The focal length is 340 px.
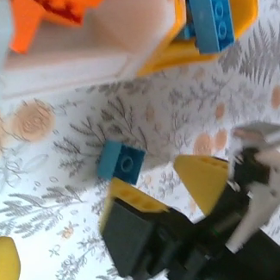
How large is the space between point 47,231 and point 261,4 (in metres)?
0.404

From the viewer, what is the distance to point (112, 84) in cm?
29.2

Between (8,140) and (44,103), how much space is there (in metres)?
0.036

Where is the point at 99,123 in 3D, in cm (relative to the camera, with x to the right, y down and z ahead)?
(-3.4, -1.4, 28.9)

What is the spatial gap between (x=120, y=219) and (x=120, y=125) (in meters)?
0.102

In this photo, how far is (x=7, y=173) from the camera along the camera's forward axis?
24.1 centimetres

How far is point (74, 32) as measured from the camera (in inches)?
9.98

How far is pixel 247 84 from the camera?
463 millimetres

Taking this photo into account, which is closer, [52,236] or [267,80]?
[52,236]

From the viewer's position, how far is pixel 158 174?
355mm

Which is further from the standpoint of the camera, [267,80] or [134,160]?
[267,80]

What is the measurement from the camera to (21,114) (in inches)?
9.48

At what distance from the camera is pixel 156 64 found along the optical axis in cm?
27.0

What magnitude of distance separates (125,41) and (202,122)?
179 millimetres

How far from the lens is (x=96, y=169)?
29.5 cm

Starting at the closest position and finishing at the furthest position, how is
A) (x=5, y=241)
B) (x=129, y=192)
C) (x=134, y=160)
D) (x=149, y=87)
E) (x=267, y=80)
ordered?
1. (x=5, y=241)
2. (x=129, y=192)
3. (x=134, y=160)
4. (x=149, y=87)
5. (x=267, y=80)

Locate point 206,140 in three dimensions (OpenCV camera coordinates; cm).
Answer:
(8.2, 0.1, 40.9)

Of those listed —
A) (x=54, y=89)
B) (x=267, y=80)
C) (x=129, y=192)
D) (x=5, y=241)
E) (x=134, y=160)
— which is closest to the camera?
(x=5, y=241)

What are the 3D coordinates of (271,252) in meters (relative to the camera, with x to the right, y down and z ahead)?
(0.090, 0.077, 0.222)

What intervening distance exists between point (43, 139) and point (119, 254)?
0.100 metres

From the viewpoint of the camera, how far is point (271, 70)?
510 mm

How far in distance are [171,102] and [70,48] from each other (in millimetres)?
133

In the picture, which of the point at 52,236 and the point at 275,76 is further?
the point at 275,76
